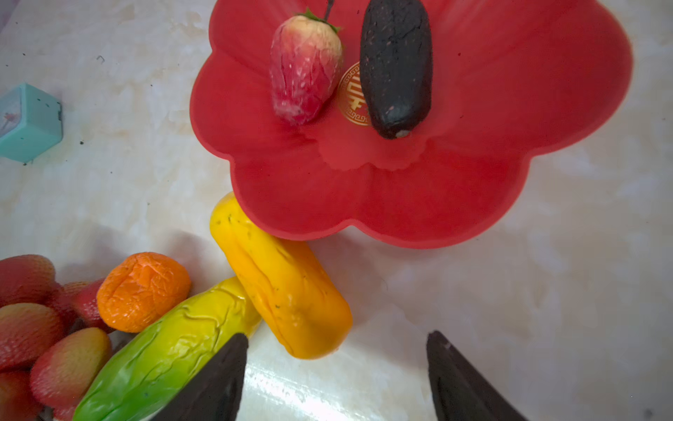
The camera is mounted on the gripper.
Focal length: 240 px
Query: Knock the red-yellow strawberry-like fruit located at x=64, y=372 into the dark avocado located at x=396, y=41: which way does the dark avocado go on camera, right or left?
[A] left
[B] right
Result: B
Query: Printing this photo line by line beginning at the top, would the red-yellow strawberry-like fruit located at x=64, y=372 start printing earlier than the dark avocado?
[A] no
[B] yes
Result: A
Query: If the red-yellow strawberry-like fruit located at x=64, y=372 were turned to face toward the dark avocado, which way would it face in the image, right or left?
[A] right
[B] left
Result: A
